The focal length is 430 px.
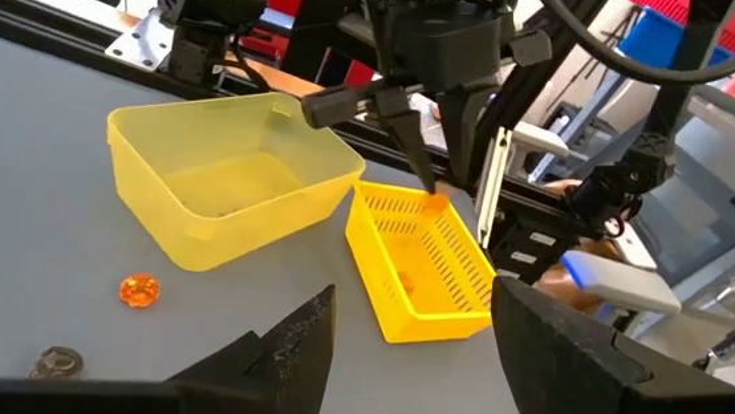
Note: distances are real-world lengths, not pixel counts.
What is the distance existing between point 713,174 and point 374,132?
91.8 cm

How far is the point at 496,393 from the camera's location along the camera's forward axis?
1.167ft

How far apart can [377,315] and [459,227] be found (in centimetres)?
12.7

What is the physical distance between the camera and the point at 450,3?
271 millimetres

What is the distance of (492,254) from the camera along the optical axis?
66.9 cm

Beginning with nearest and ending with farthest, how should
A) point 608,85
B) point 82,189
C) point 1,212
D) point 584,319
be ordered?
point 584,319 < point 1,212 < point 82,189 < point 608,85

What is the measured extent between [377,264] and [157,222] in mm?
168

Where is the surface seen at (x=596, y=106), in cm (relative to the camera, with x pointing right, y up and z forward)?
(127.8, 55.8, 239.4)

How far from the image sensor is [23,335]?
0.238m

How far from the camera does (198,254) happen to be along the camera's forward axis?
0.301m

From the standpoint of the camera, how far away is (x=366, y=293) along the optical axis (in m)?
0.375

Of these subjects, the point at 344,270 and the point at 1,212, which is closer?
the point at 1,212

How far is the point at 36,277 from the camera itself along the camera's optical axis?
0.265 meters

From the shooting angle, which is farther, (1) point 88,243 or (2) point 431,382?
(2) point 431,382

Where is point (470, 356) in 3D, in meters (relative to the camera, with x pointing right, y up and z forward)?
(0.091, -0.132, 0.374)

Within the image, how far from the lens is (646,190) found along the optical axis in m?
0.573

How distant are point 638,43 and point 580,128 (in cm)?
52.9

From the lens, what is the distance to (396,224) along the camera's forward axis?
443 mm

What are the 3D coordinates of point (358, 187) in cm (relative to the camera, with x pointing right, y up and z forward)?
(-0.8, 1.7, 39.2)

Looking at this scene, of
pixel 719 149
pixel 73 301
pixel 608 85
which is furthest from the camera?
pixel 608 85

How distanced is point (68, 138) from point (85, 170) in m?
0.042

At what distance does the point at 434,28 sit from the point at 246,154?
0.259 metres
